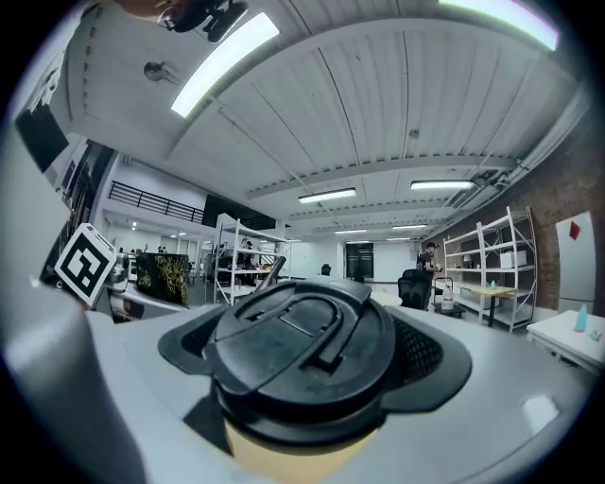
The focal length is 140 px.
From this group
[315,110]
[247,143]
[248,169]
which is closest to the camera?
[315,110]

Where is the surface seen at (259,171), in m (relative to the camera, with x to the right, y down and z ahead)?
(-0.822, -1.237, 2.347)

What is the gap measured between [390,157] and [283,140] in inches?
62.44

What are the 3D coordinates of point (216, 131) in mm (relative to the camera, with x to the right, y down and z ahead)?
(-1134, -1396, 1397)

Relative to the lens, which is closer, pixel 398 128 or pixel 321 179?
pixel 398 128

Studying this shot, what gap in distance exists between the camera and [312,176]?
2.428 metres

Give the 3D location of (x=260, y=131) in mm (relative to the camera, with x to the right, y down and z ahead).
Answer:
(-565, -1368, 1499)

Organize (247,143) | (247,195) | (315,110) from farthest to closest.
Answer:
1. (247,195)
2. (247,143)
3. (315,110)

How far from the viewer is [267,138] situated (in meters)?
1.620

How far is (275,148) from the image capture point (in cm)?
182.1

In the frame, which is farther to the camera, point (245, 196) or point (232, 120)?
point (245, 196)

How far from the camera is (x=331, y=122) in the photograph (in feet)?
4.450

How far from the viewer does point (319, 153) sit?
1906 mm

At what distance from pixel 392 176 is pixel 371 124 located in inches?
48.47

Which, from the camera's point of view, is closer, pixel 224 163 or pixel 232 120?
pixel 232 120

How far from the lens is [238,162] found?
205.3 cm

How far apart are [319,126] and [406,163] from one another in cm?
139.1

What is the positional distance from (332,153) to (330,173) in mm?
413

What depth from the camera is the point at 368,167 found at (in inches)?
78.35

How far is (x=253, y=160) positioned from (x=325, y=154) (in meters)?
1.126

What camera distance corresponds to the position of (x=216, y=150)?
5.680 ft

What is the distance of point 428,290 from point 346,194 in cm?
189.7

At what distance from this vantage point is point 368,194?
2979mm
